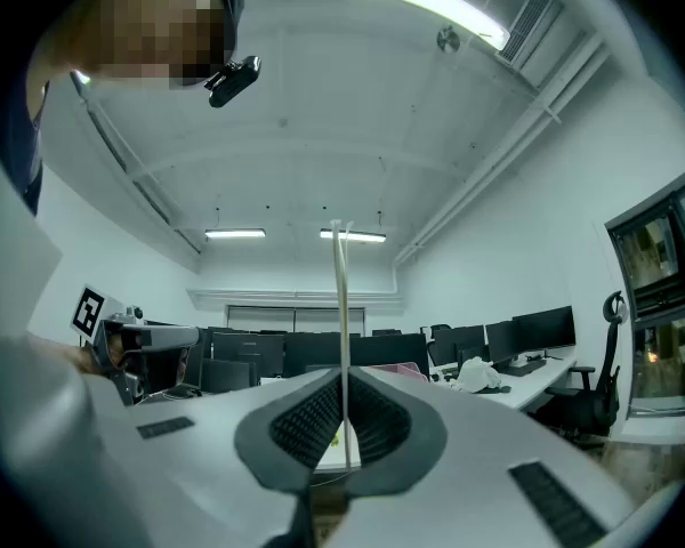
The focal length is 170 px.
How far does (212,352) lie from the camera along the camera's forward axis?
103.3 centimetres

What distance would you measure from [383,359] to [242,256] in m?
4.10

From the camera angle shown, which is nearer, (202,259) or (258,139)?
(258,139)

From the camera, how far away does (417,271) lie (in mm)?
3825

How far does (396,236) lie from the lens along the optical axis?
12.746 feet

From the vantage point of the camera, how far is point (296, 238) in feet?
12.51

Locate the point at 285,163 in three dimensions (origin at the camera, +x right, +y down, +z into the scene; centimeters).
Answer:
(-82.1, -158.6, 219.2)

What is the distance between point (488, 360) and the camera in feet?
3.55

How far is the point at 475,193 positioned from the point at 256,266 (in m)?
4.41

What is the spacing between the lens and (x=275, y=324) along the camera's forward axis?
3.90 metres

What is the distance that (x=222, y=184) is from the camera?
237.3 cm

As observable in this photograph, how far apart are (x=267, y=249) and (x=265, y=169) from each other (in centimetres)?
210.6

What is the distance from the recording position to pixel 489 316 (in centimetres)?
186.1

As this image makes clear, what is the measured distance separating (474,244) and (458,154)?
135.8cm

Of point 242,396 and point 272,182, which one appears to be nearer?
point 242,396

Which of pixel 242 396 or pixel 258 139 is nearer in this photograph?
pixel 242 396

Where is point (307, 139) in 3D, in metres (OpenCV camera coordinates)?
(-0.454, -1.703, 1.860)

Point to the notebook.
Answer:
[341,324]
